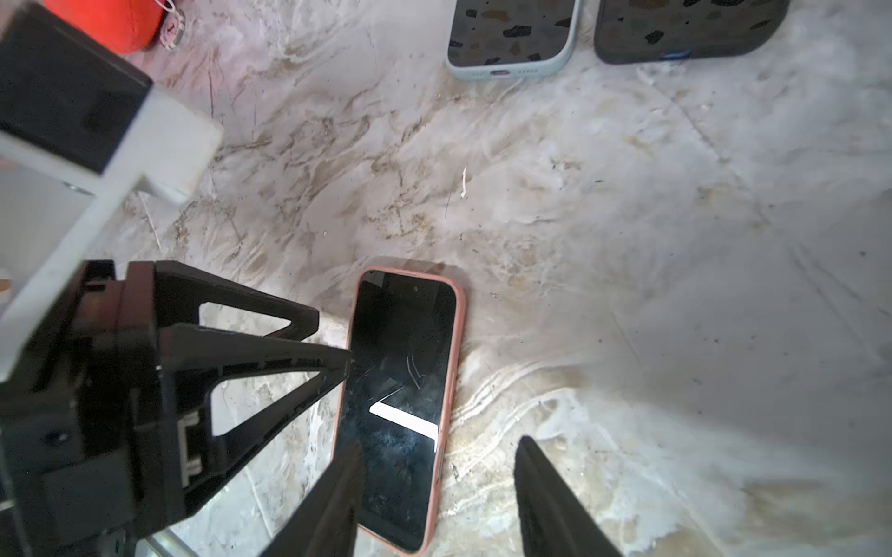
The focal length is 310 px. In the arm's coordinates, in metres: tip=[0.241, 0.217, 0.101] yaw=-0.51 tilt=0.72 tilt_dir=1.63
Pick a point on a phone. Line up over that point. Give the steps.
Phone: at (407, 321)
Going straight down, the gripper lands at: (504, 392)
Gap right in the image ≈ -0.056 m
Gap up in the image ≈ 0.036 m
Image right, in the arm's axes = (cos(yaw), sin(yaw)) = (cos(-0.51), sin(-0.51)) = (0.873, -0.488)
Image up, in the arm's axes = (-sin(yaw), cos(yaw)) = (0.488, 0.873)
Move = gap right · image right + gap up · image up = -0.056 · (0.873, -0.488) + 0.036 · (0.488, 0.873) = (-0.031, 0.059) m
Target = tip + move = (0.241, 0.217) + (-0.031, 0.059) = (0.210, 0.276) m
Length of the move = √((-0.031)² + 0.059²) = 0.067 m
Lined up before the move (within 0.02 m)? 0.067 ≥ 0.02, so no
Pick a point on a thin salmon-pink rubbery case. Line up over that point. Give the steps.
Thin salmon-pink rubbery case: at (385, 269)
Going straight down, the gripper lands at: (504, 392)
Gap right in the image ≈ -0.070 m
Gap up in the image ≈ 0.066 m
Image right, in the arm's axes = (cos(yaw), sin(yaw)) = (cos(-0.51), sin(-0.51)) = (0.873, -0.488)
Image up, in the arm's axes = (-sin(yaw), cos(yaw)) = (0.488, 0.873)
Move = gap right · image right + gap up · image up = -0.070 · (0.873, -0.488) + 0.066 · (0.488, 0.873) = (-0.029, 0.092) m
Target = tip + move = (0.241, 0.217) + (-0.029, 0.092) = (0.212, 0.309) m
Length of the move = √((-0.029)² + 0.092²) = 0.096 m
Lined up before the move (within 0.02 m)? 0.096 ≥ 0.02, so no
